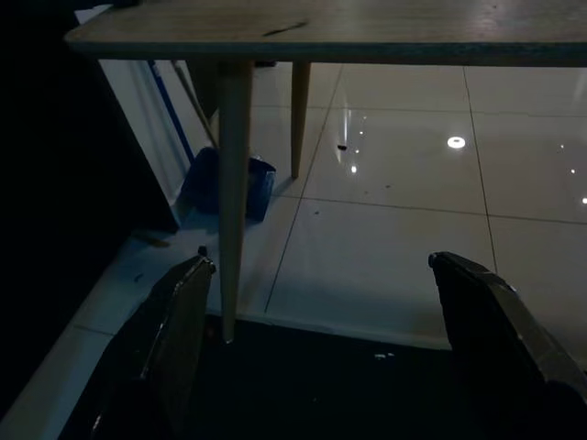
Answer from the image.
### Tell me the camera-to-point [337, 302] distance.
95.3 cm

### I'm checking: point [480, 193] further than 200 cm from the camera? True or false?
false

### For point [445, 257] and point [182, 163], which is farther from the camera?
point [182, 163]

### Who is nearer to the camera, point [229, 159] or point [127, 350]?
point [127, 350]

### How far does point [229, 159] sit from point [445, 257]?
48.9 cm

